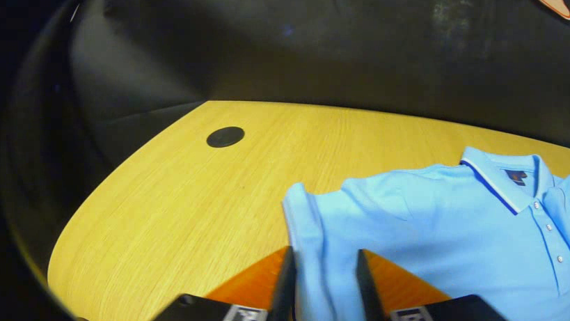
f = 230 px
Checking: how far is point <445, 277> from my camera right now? 4.0 inches
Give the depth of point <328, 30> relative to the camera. 9.6 inches
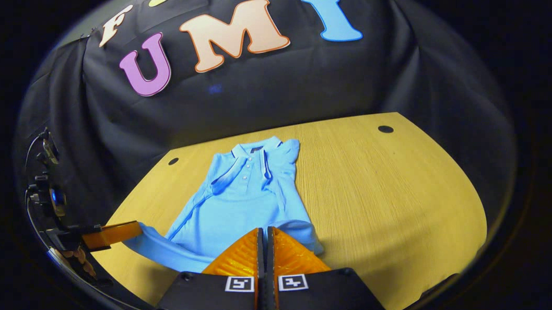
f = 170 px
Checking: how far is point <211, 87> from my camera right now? 21.0 inches
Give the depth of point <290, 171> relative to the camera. 15.5 inches
